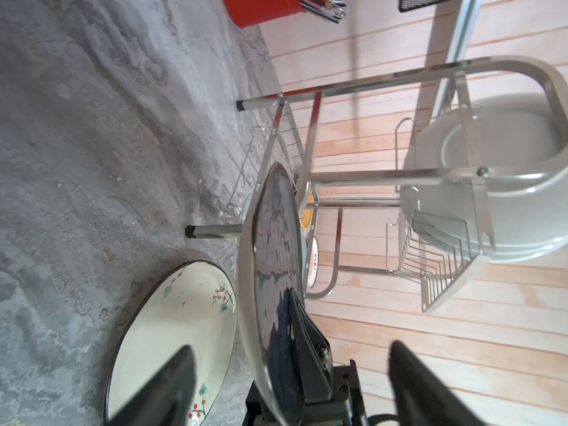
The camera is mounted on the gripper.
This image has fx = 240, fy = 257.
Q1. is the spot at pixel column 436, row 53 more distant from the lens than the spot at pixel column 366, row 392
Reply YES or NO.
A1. NO

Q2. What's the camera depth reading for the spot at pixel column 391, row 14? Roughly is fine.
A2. 468 mm

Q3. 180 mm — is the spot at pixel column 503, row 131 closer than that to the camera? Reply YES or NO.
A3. NO

